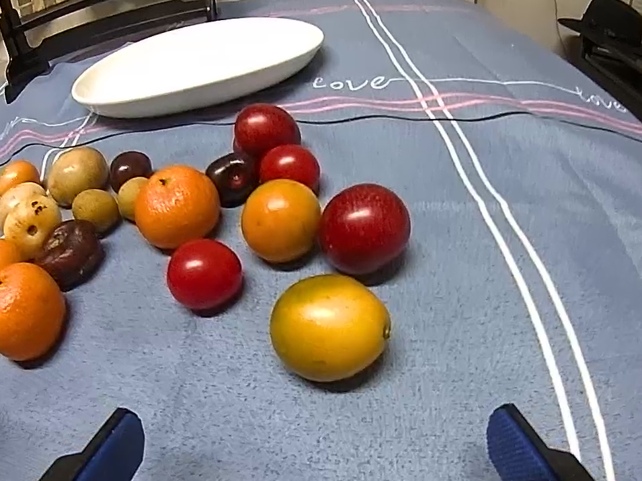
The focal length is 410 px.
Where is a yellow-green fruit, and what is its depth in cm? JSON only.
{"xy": [328, 324], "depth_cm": 13.3}
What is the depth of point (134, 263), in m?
0.200
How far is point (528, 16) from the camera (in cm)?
97.4
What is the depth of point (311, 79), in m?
0.334
